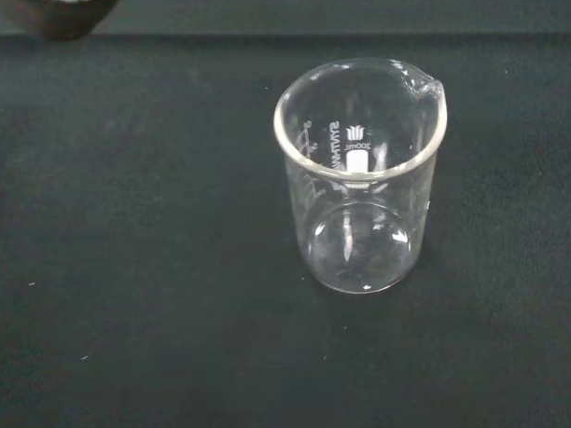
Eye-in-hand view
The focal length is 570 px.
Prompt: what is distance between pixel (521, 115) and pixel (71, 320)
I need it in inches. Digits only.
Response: 11.3

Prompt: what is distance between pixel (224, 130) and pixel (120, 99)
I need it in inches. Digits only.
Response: 3.3

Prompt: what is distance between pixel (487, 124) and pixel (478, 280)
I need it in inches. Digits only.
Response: 4.4

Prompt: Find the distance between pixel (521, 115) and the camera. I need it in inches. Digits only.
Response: 14.0

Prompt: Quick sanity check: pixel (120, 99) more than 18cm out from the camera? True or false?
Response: true

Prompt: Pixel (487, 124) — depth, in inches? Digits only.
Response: 13.9

